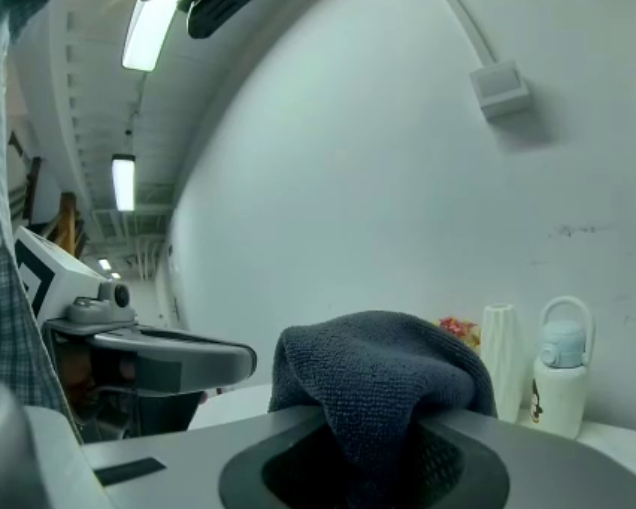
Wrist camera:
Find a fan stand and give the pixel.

No fan stand in this image.

Camera distance of the cloth at pixel (375, 364)?

0.07 meters.

